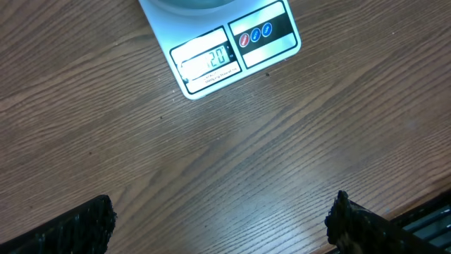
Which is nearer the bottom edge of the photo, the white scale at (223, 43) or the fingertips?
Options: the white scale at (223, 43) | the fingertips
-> the fingertips
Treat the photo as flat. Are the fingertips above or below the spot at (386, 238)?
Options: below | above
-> above
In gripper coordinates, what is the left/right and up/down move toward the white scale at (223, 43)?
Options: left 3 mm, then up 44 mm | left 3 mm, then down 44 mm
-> left 3 mm, then up 44 mm
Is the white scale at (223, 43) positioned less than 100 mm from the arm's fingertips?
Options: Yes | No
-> No
